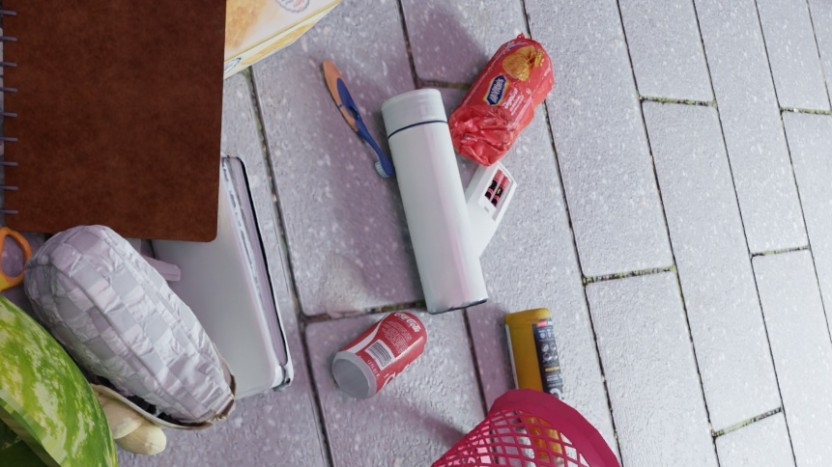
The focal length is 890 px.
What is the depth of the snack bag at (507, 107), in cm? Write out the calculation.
Edges: (541, 45), (461, 156)
True span across the view ≈ 15.9 cm
Span in pixels = √((541 - 461)² + (156 - 45)²) = 137 px
Depth = focal length · true span / span in pixels = 890 · 15.9 / 137 = 103.3 cm
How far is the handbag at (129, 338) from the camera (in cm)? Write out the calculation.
Edges: (56, 233), (212, 423)
True span across the view ≈ 18.2 cm
Span in pixels = √((212 - 56)² + (423 - 233)²) = 246 px
Depth = focal length · true span / span in pixels = 890 · 18.2 / 246 = 65.8 cm
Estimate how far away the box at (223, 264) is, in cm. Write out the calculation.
Edges: (221, 157), (278, 389)
True span across the view ≈ 20.7 cm
Span in pixels = √((278 - 221)² + (389 - 157)²) = 239 px
Depth = focal length · true span / span in pixels = 890 · 20.7 / 239 = 77.1 cm
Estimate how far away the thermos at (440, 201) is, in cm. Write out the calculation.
Edges: (407, 91), (459, 308)
True span across the view ≈ 23.5 cm
Span in pixels = √((459 - 407)² + (308 - 91)²) = 223 px
Depth = focal length · true span / span in pixels = 890 · 23.5 / 223 = 93.8 cm
